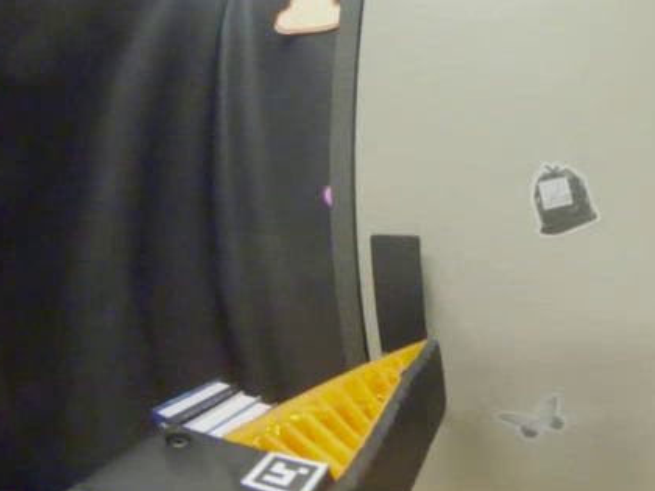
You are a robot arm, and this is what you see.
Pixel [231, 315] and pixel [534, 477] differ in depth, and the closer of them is pixel [534, 477].
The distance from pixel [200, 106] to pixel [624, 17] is ninety-five centimetres.
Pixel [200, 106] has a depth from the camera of one hundred six centimetres.
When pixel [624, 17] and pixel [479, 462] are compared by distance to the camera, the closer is pixel [624, 17].
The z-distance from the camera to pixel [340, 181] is thirty-three centimetres.
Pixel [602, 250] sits twenty-seven centimetres from the camera.
